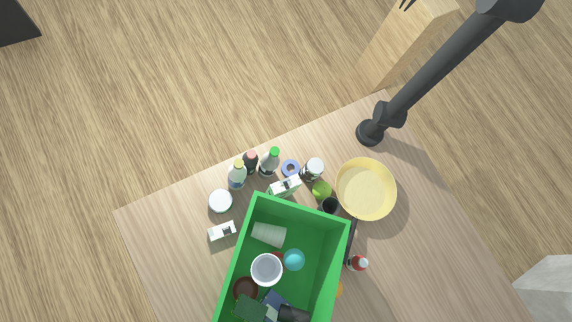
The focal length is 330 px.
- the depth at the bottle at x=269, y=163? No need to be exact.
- About 105 centimeters.
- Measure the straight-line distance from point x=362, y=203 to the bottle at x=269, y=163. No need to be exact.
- About 41 centimeters apart.
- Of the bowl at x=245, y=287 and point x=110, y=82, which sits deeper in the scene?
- Point x=110, y=82 is further away.
